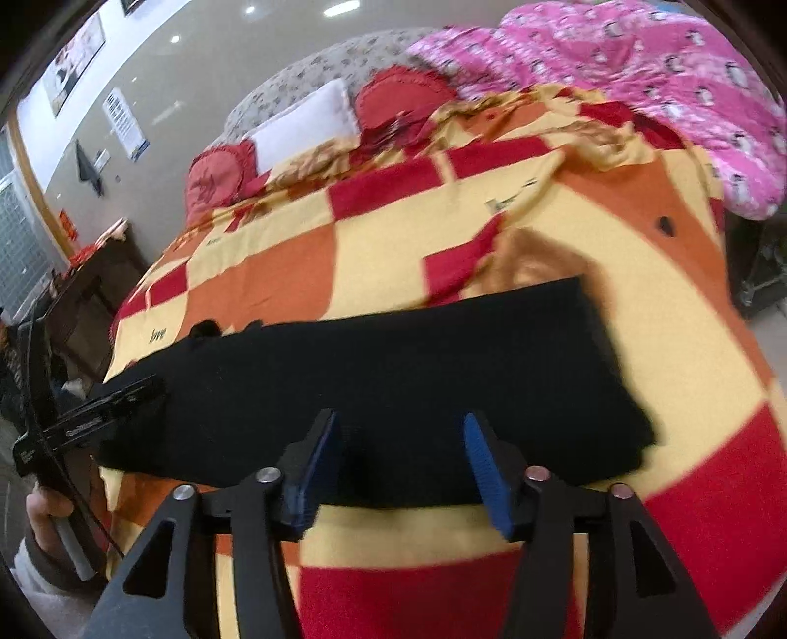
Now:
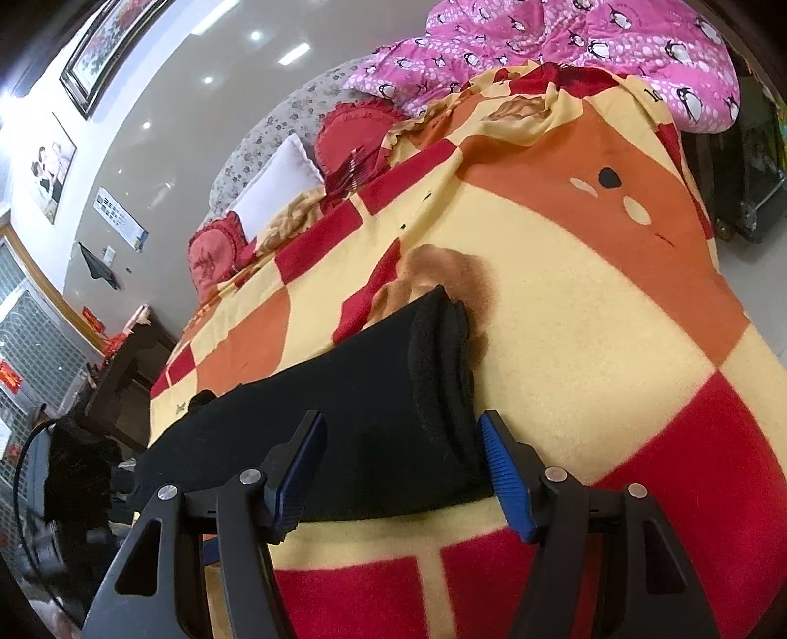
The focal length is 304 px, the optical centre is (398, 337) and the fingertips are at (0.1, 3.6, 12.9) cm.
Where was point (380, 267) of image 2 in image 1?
[484, 234]
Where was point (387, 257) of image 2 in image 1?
[490, 227]
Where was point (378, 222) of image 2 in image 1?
[462, 189]
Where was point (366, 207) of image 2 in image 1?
[454, 169]
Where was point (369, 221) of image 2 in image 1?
[452, 184]
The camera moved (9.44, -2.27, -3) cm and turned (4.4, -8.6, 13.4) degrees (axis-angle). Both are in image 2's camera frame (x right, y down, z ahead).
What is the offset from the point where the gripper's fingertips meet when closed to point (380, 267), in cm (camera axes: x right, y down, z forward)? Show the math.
Match in image 1: (484, 234)
Lens distortion: small
With the camera's turn undone = (484, 234) rotated by (-4.4, 8.6, -13.4) degrees = (508, 232)
Parallax in x = 508 - 380 = 128 px
Pixels from centre = 508 - 398 = 110 px
Depth = (focal length × move right - pixels from centre × move ahead) / parallax = (304 × 9.44 - 110 × (-3)) / 128 = (2869.76 - (-330)) / 128 = 3199.76 / 128 = 25.0 cm
Right of the camera = (x - centre x) × depth / focal length = (380 - 398) × 25.0 / 304 = -1.5 cm
Down from the camera = (y - centre y) × depth / focal length = (267 - 337) × 25.0 / 304 = -5.8 cm
Offset = (right, down, depth) - fingertips = (-1.5, -5.8, 25.0) - (0.1, 3.6, 12.9) = (-1.6, -9.4, 12.1) cm
Would closing now pinch that exact spot? no
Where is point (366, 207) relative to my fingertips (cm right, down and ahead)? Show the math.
Match in image 1: (454, 169)
Lens distortion: noticeable, but triangulation still works here
With the camera's turn undone = (454, 169) rotated by (-4.4, 8.6, -13.4) degrees = (461, 180)
Parallax in x = 461 - 366 = 95 px
Pixels from centre = 461 - 398 = 63 px
Depth = (focal length × move right - pixels from centre × move ahead) / parallax = (304 × 9.44 - 63 × (-3)) / 95 = (2869.76 - (-189)) / 95 = 3058.76 / 95 = 32.2 cm
Right of the camera ≈ -3.7 cm
Down from the camera ≈ -14.9 cm
Offset = (right, down, depth) - fingertips = (-3.7, -14.9, 32.2) - (0.1, 3.6, 12.9) = (-3.8, -18.5, 19.3) cm
Would closing now pinch that exact spot? no
